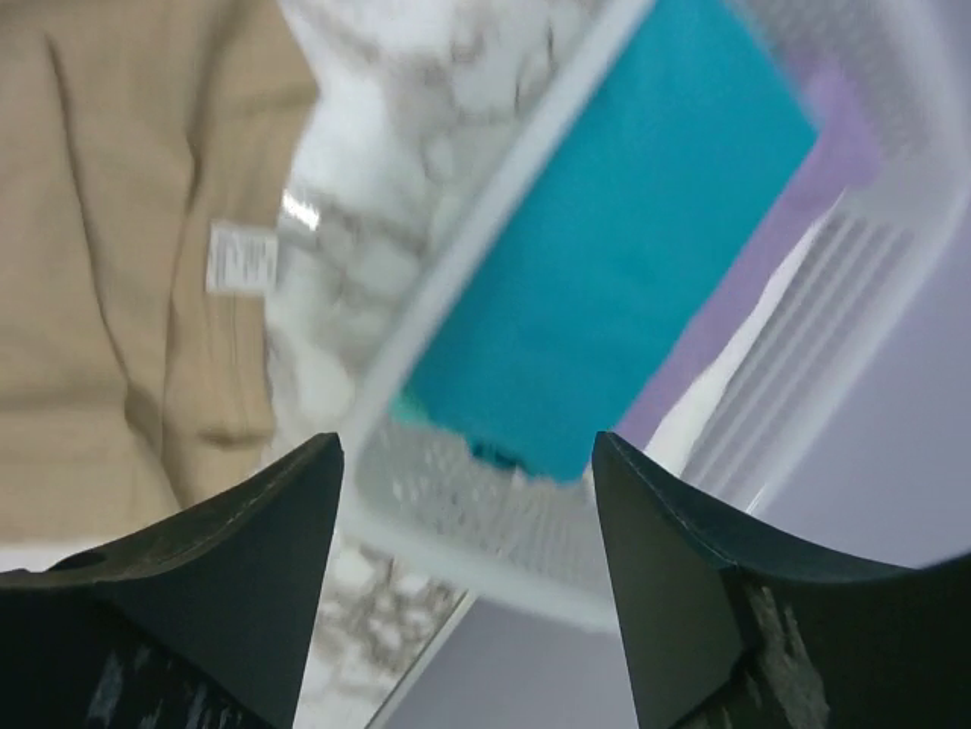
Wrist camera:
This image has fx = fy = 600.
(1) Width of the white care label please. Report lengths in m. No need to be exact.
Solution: 0.03
